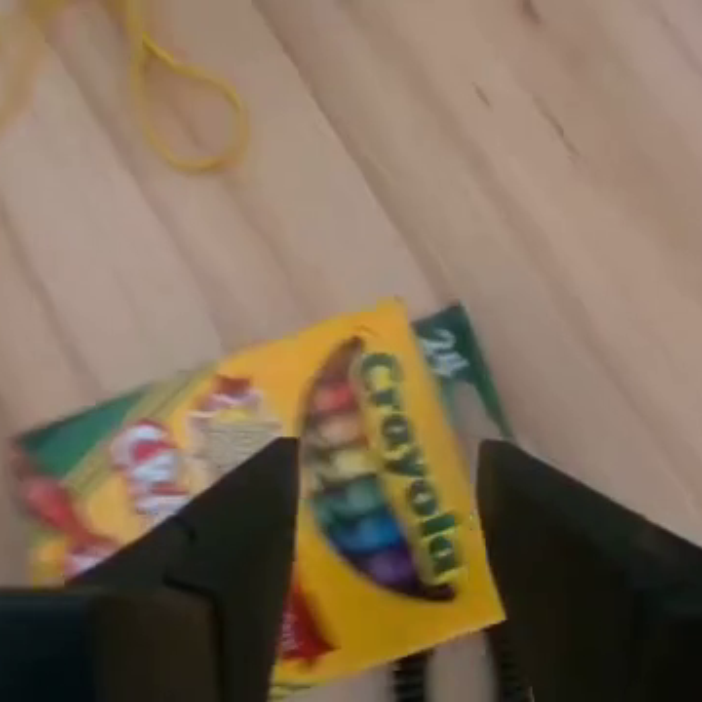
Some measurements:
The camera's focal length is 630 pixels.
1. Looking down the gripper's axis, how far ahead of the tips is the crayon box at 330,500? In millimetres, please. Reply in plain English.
That'd be 17 mm.
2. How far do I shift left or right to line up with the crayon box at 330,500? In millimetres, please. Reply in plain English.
I'd say 13 mm left.
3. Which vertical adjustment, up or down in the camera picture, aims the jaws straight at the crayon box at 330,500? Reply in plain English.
Down, in the image.
